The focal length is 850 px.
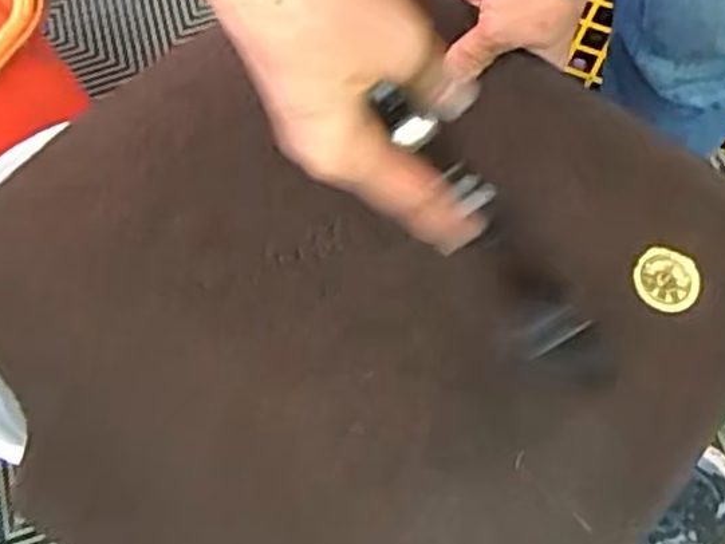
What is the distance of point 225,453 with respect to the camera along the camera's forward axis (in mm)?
575

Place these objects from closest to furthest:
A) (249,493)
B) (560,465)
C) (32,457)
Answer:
(560,465)
(249,493)
(32,457)

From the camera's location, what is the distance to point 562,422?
1.627 feet

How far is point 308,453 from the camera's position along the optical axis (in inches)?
21.65

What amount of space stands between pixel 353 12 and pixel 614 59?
47.2 centimetres

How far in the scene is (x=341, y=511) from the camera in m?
0.548

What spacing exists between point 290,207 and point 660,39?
314 millimetres

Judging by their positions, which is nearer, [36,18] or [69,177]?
[69,177]

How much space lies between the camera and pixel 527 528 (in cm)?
51.6

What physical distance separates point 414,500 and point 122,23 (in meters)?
0.986

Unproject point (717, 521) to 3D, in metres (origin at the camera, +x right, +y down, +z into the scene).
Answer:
(0.225, 0.159, 0.522)

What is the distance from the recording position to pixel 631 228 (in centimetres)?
45.3

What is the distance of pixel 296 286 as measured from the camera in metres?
0.537

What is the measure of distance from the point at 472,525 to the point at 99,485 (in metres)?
0.267

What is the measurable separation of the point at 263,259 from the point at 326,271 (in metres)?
0.042

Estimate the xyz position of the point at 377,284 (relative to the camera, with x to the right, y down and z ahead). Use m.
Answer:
(0.010, 0.008, 0.520)

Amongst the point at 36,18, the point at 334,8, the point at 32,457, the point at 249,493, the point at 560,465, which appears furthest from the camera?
the point at 36,18

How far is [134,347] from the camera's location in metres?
0.581

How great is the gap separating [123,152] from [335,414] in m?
0.229

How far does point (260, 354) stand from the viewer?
0.550 meters

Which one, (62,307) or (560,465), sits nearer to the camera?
(560,465)

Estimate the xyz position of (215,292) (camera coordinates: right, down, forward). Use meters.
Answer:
(-0.092, 0.013, 0.552)
